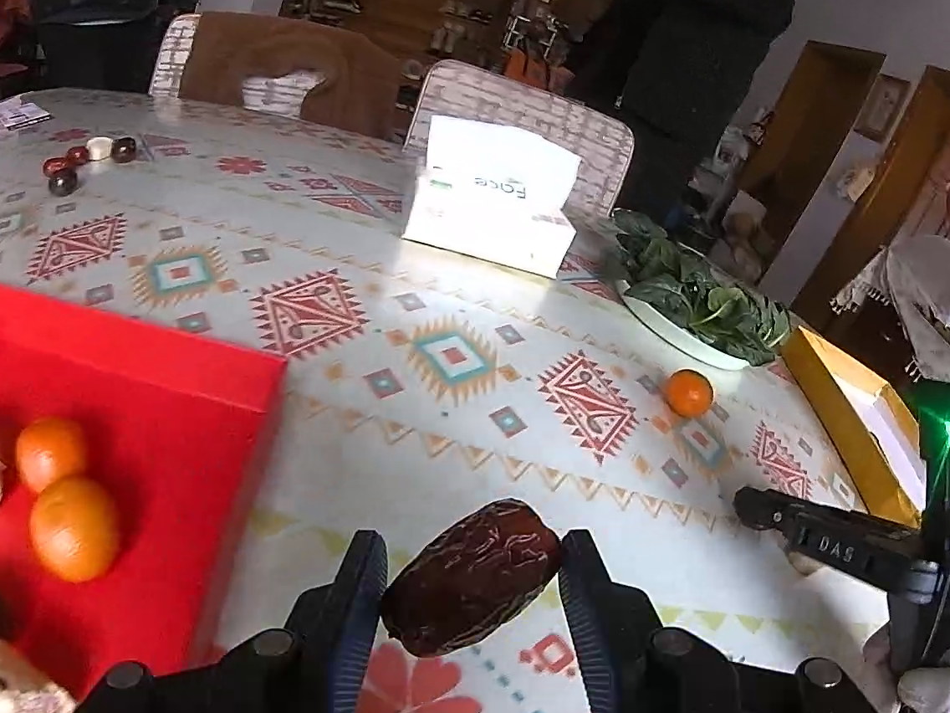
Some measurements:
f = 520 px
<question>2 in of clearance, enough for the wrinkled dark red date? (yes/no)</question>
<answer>Yes</answer>
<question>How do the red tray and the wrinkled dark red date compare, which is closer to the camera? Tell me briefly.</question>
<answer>the wrinkled dark red date</answer>
